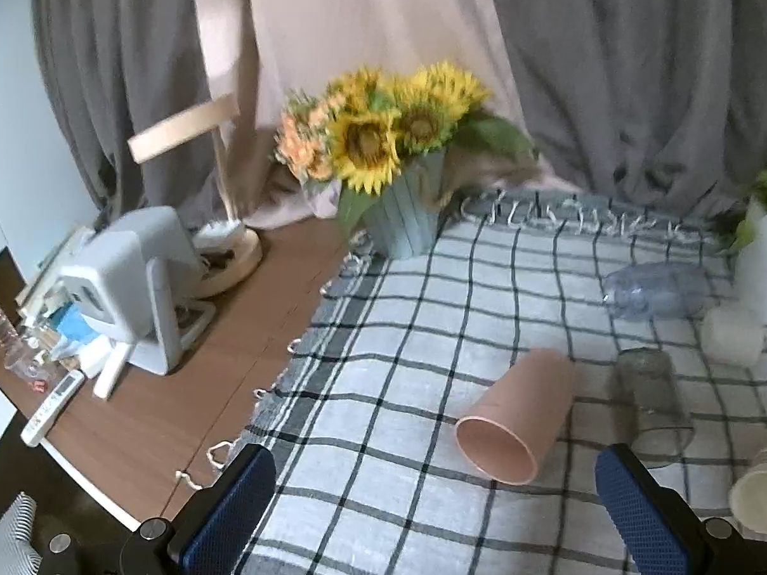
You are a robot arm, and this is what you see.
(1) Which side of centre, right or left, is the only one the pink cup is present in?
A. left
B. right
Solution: B
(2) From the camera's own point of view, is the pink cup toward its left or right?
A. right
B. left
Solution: A
